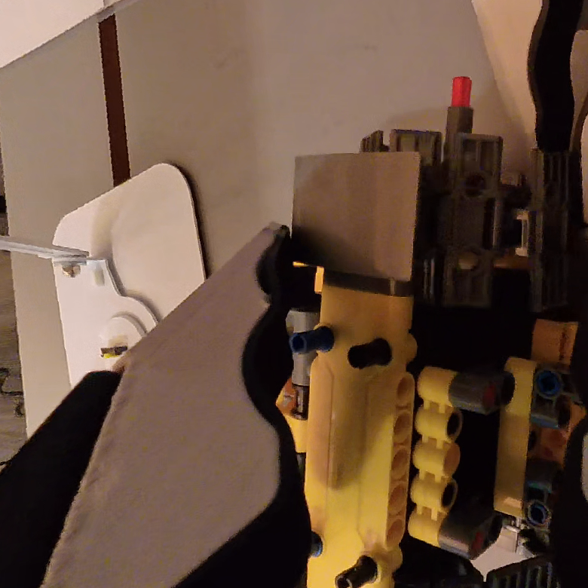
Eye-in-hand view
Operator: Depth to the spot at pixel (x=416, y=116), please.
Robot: 26.2 cm
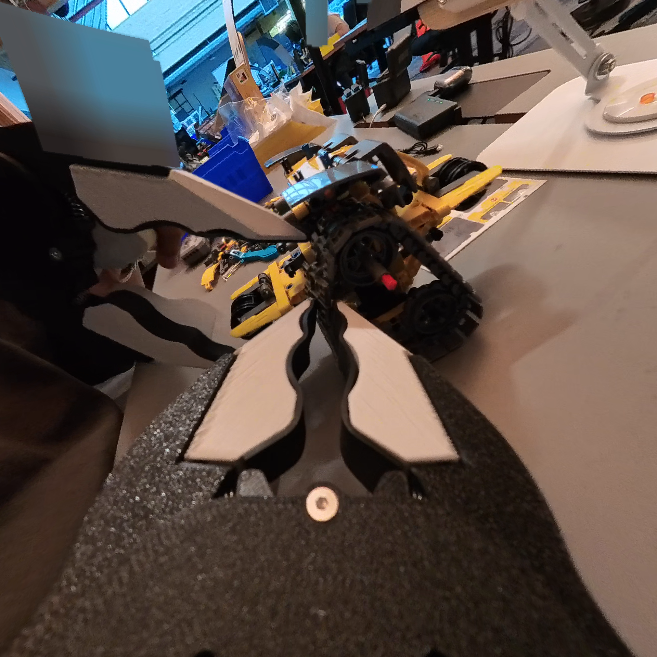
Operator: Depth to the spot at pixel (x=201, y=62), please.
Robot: 452.0 cm
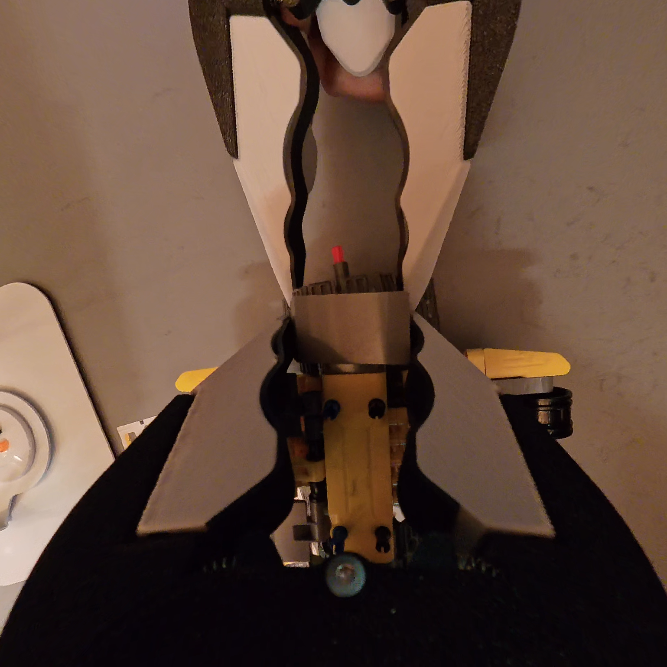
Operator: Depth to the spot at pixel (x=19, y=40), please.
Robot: 28.1 cm
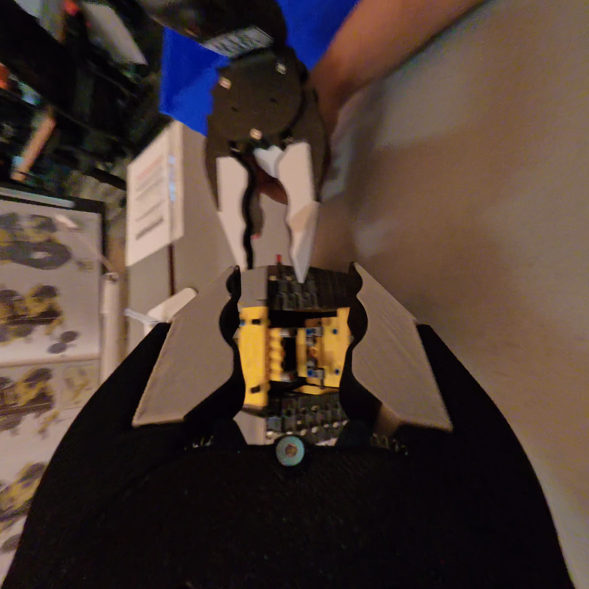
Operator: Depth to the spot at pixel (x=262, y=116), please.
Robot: 17.8 cm
